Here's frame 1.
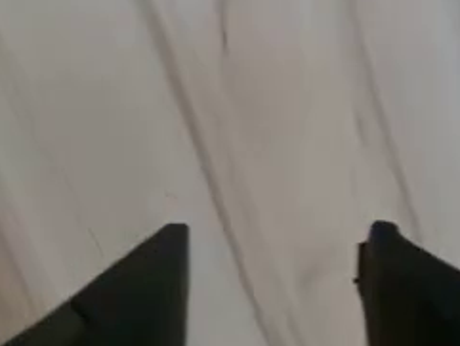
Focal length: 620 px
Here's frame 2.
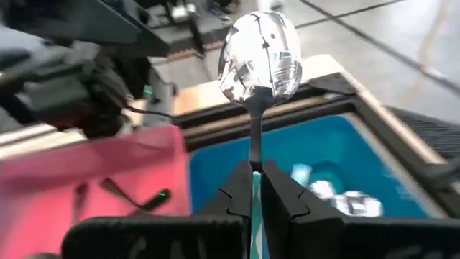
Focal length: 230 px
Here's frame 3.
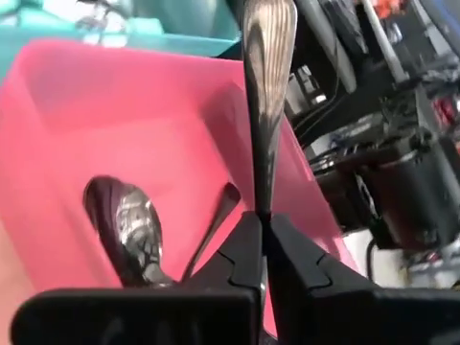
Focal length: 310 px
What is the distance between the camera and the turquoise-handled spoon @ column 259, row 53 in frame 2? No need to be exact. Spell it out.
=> ten centimetres
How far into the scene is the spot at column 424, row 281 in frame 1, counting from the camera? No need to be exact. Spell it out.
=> eight centimetres
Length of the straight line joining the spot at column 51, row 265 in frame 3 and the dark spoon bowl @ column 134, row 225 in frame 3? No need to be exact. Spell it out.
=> four centimetres
